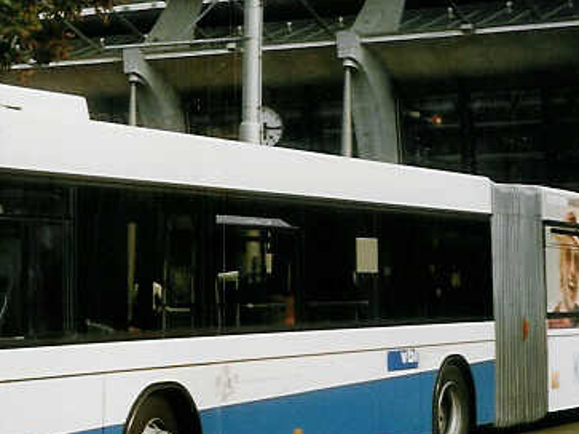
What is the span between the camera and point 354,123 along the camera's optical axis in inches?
1736

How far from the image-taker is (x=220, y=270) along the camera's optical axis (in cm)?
1172

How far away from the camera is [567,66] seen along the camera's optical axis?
140 feet

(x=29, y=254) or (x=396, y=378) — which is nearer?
(x=29, y=254)

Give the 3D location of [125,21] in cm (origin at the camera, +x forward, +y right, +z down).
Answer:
(4409, -468, -559)

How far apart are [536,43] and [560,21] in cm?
95

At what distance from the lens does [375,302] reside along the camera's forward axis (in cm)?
1415

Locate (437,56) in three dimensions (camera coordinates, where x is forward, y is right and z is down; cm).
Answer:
(4304, 404, -439)

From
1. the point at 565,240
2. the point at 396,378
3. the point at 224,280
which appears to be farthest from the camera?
the point at 565,240

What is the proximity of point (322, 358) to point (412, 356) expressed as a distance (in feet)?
6.24

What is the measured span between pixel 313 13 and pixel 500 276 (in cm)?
2702

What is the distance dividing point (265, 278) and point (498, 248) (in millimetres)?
5074

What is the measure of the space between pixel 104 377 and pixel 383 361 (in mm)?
4527

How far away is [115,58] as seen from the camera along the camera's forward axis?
4510 cm

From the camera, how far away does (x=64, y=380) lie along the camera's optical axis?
9734mm

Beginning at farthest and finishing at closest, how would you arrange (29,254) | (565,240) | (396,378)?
(565,240) → (396,378) → (29,254)

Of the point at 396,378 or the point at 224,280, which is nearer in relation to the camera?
the point at 224,280

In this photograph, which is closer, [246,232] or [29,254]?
[29,254]

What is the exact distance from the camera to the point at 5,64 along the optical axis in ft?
47.2

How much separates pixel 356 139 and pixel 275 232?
32.0 meters

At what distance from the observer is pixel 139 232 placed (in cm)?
1070

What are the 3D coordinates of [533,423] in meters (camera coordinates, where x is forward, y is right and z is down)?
(20.00, 3.06, 2.60)

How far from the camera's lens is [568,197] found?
1896 centimetres
